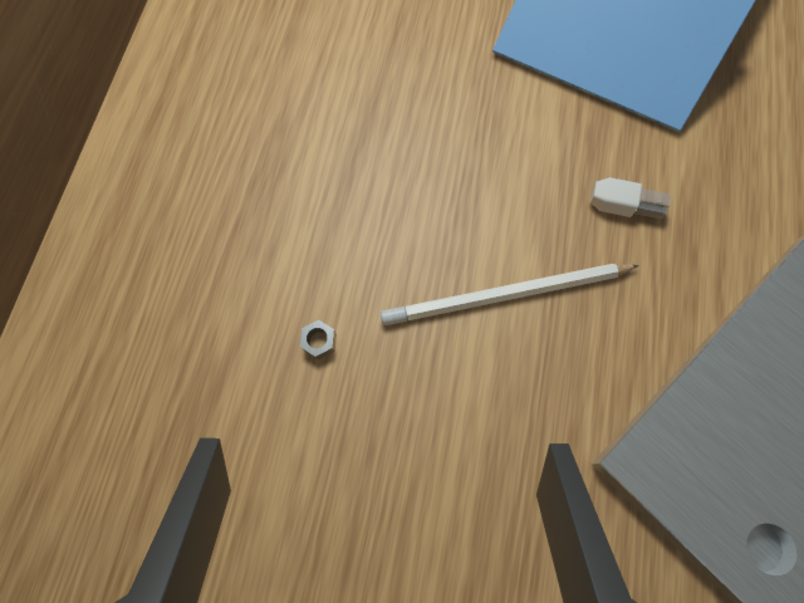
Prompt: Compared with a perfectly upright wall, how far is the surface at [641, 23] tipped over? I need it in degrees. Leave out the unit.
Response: 60

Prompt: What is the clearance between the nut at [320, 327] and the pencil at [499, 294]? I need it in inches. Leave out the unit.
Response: 0.9

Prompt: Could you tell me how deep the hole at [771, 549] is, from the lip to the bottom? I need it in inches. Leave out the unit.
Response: 0.4

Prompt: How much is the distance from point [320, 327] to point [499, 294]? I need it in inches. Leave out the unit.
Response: 3.5

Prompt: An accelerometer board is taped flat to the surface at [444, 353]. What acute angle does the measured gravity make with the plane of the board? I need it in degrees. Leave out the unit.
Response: 90

